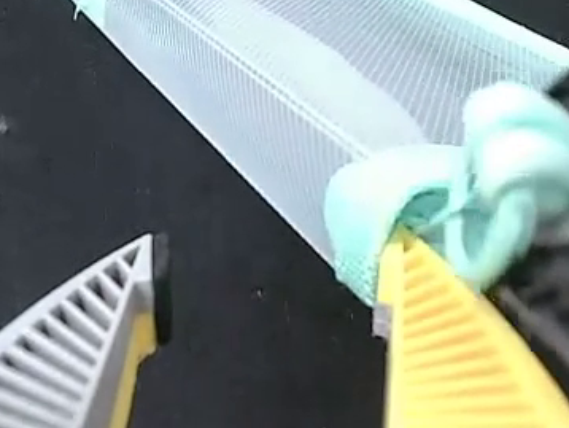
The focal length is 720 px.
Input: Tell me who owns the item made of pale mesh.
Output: I can't tell from the photo who owns it.
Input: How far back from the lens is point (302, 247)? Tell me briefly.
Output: It's 25.4cm away.
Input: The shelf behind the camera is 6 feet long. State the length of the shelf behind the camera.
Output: The shelf is 6 feet long.
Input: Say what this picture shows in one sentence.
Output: It shows a two-fingered gripper beside a pale mesh strip and bunched mint-coloured material on a dark surface.
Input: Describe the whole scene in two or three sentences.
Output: A gripper with one grey and one yellow ribbed finger reaches over a black surface. A long, pale, see-through mesh strip with mint edges stretches across the top of the view. On the right, mint-coloured material is looped or bunched up next to the yellow finger.
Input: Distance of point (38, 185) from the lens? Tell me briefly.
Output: The camera is 25.5cm from point (38, 185).
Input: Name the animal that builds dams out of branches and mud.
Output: The beaver builds dams out of branches and mud.
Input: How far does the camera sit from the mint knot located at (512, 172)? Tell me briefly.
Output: It's 8.6cm away.
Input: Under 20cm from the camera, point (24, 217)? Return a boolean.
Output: false
